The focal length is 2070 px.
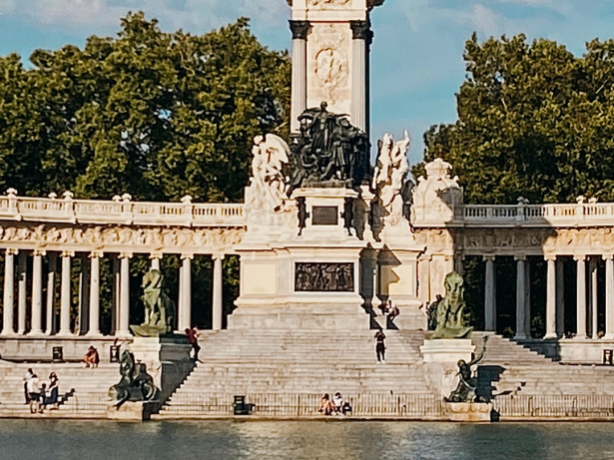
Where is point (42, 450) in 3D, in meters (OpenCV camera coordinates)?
(-5.41, 4.51, 42.59)

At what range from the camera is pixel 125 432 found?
49915 millimetres

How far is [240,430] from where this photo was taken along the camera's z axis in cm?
5045

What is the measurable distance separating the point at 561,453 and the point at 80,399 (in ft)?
73.0

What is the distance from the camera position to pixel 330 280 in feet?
259

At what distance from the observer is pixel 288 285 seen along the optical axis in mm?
79582

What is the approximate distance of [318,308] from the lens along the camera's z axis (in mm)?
76346

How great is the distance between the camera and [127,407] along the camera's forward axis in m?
57.6

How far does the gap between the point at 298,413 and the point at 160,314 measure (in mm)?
10616

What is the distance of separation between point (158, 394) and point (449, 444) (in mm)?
16376

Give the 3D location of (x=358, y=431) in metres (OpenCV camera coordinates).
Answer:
(1.25, 4.83, 49.86)

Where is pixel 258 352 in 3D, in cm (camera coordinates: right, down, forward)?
(-159, 399, 6752)

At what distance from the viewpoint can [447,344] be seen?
63.1 meters

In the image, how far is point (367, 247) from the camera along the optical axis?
3145 inches

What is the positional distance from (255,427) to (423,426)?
4.44m

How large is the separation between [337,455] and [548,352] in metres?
39.9

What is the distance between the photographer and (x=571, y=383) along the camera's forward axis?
6145 cm
